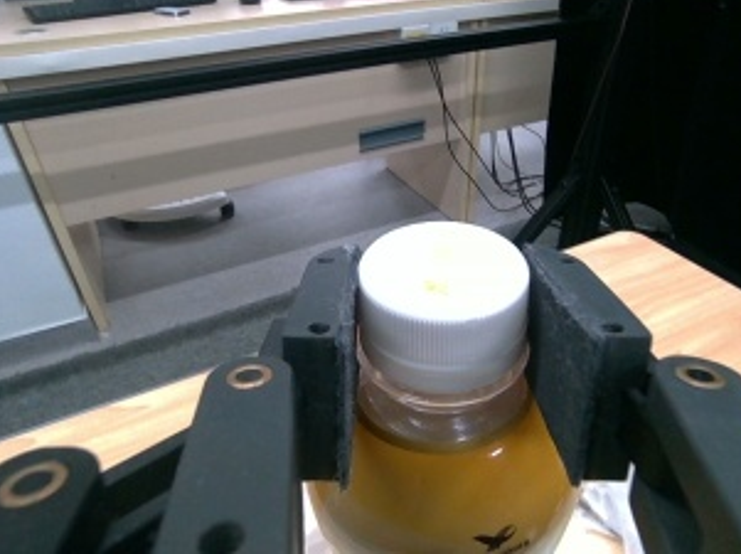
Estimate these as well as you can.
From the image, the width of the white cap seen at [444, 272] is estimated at 1.1 inches.
